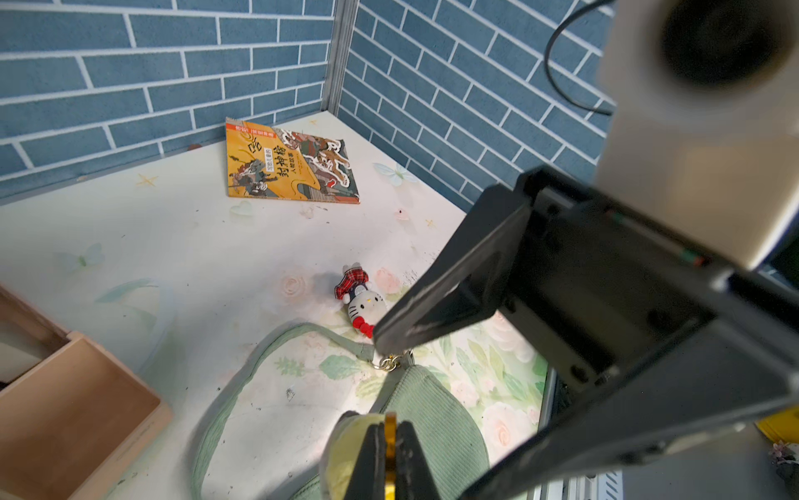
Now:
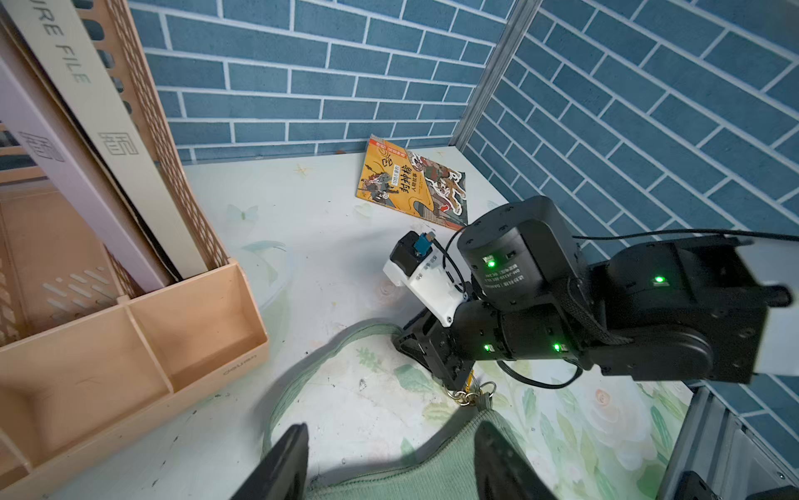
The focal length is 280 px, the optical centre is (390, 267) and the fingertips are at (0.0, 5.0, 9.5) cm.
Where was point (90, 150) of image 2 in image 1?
out of view
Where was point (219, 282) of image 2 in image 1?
[67, 365]
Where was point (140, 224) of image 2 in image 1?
out of view
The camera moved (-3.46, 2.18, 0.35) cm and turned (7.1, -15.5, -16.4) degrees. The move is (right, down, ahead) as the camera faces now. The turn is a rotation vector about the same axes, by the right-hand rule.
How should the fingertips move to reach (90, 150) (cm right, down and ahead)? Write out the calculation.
Match in image 1: out of view, so can't triangulate
Depth ≈ 16.3 cm
Right of the camera ≈ -17.5 cm
Down from the camera ≈ -6.5 cm
Offset = (right, down, depth) - fingertips = (-17.5, -6.5, 16.3) - (0.0, 5.0, 9.5) = (-17.5, -11.5, 6.8) cm
If I closed now, would that point be between the fingertips? no
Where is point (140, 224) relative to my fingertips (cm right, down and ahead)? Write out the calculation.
Match in image 1: out of view, so can't triangulate
Depth ≈ 20.4 cm
Right of the camera = (x - centre x) * depth / focal length = (140 - 390) * 20.4 / 280 = -18.2 cm
Down from the camera = (y - centre y) * depth / focal length = (224 - 267) * 20.4 / 280 = -3.1 cm
Offset = (right, down, depth) - fingertips = (-18.2, -3.1, 20.4) - (0.0, 5.0, 9.5) = (-18.2, -8.1, 10.9) cm
If I closed now, would that point be between the fingertips? no
